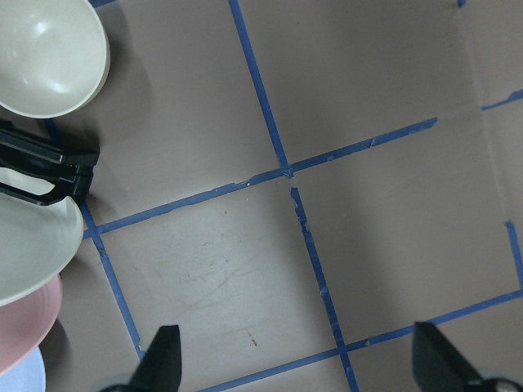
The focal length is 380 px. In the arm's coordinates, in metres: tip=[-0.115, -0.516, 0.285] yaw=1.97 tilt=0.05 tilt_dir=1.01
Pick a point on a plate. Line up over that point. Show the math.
Plate: pixel (28, 318)
Where the gripper would land: (268, 211)
Error right in the image ≈ -0.254 m
Error up in the image ≈ -0.101 m
Image right, in the arm's axes = (cos(yaw), sin(yaw)) = (cos(1.97), sin(1.97)) = (-0.389, 0.921)
Image up, in the arm's axes = (-sin(yaw), cos(yaw)) = (-0.921, -0.389)
Move = error right × image right + error up × image up = -0.254 × (-0.389, 0.921) + (-0.101) × (-0.921, -0.389) = (0.192, -0.195) m
Target = tip + move = (-0.115, -0.516) + (0.192, -0.195) = (0.077, -0.711) m
Length of the move = √(0.192² + (-0.195)²) = 0.274 m
Lined up to begin with (within 0.02 m)? 0.274 ≥ 0.02, so no
